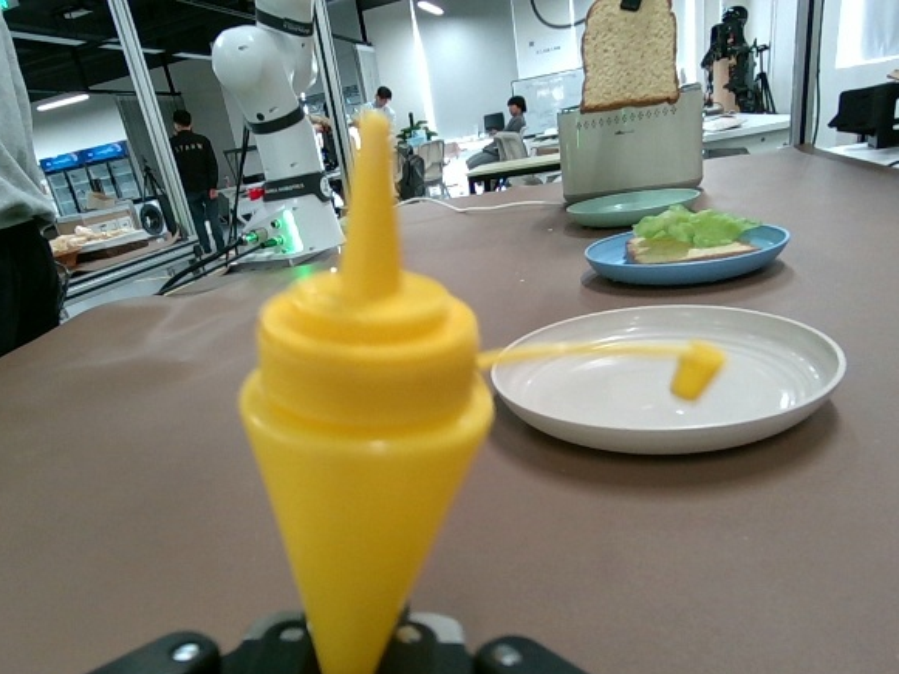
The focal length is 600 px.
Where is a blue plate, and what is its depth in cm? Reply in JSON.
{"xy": [667, 271], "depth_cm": 55.8}
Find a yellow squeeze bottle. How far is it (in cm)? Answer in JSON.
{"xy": [367, 405], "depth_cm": 9.1}
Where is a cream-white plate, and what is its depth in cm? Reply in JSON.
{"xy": [611, 402], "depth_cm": 36.3}
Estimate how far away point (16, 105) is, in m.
0.893
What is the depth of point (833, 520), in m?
0.245
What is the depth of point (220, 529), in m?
0.318
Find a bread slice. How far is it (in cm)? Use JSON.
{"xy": [642, 251], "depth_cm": 62.2}
